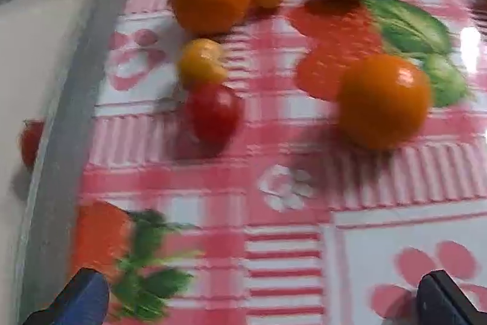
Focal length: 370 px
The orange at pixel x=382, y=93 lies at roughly 11.9 cm from the camera.
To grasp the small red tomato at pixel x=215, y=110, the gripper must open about 2.1 cm.
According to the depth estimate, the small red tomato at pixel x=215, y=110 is 13.5 cm from the camera.
